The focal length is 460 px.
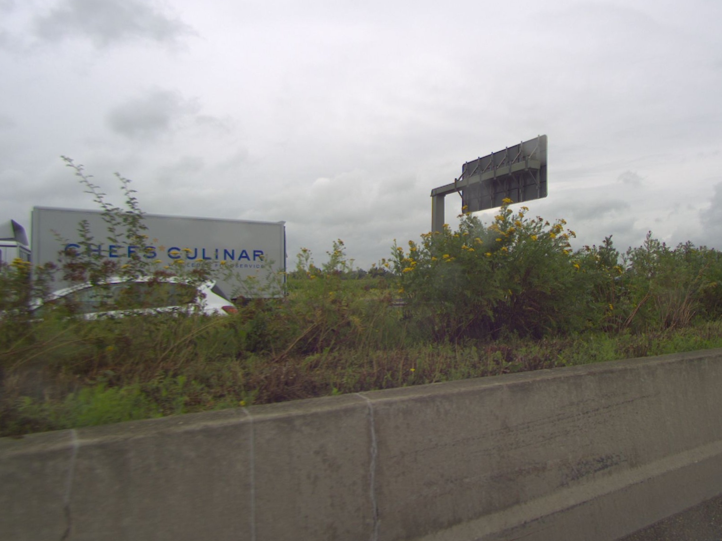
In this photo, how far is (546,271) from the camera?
4591 mm

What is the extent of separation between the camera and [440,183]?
92.4ft

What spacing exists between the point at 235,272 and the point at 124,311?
895 millimetres

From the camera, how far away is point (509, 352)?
3.32 m

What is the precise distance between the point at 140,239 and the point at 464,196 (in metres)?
25.7

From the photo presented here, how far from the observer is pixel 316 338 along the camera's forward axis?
12.2 feet

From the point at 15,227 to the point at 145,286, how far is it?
11.4 m

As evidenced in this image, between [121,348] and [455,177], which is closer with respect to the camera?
[121,348]

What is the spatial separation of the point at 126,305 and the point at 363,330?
1736 mm

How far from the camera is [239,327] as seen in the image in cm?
374

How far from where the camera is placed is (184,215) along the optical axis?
1418 cm

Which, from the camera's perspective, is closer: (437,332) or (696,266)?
(437,332)

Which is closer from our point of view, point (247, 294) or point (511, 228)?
point (247, 294)

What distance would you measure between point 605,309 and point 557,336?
92 centimetres

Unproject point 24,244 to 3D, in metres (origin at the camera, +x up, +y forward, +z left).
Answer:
(0.63, 12.69, 8.61)

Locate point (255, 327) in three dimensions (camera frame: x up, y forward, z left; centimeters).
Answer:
(-43, 373, 83)

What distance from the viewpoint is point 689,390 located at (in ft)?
10.3

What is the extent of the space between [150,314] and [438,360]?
2.07m

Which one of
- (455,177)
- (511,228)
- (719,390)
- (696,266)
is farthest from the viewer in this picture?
(455,177)

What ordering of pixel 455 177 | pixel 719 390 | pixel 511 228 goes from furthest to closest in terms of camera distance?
pixel 455 177 > pixel 511 228 > pixel 719 390

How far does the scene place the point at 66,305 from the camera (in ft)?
10.4

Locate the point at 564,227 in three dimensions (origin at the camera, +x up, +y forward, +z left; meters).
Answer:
(0.43, 4.59, -2.09)

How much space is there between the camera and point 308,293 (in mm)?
4046
